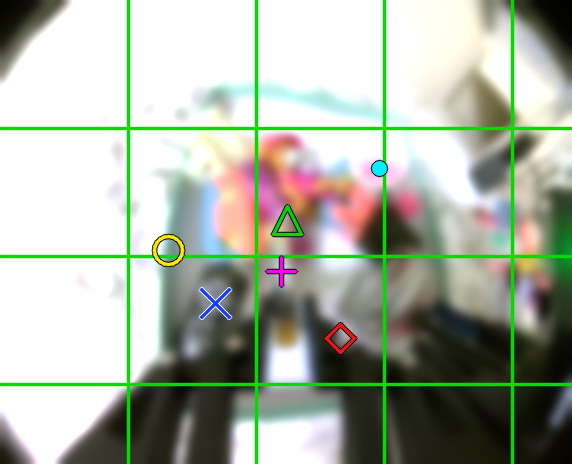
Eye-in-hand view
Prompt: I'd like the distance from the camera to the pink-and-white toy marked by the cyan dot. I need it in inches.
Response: ~6.7 in

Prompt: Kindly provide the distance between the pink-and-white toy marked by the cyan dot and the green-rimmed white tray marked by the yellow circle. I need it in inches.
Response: ~7.0 in

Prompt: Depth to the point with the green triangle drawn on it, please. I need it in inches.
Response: ~6.1 in

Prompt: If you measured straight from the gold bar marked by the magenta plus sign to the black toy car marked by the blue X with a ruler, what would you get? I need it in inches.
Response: ~1.7 in

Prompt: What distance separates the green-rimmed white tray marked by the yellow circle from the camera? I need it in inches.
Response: ~5.1 in

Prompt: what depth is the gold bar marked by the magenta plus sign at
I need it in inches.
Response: ~5.2 in

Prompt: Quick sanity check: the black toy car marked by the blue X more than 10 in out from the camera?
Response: no

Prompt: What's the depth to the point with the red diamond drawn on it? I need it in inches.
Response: ~3.2 in

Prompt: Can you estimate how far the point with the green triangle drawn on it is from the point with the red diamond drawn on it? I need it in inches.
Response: ~3.7 in

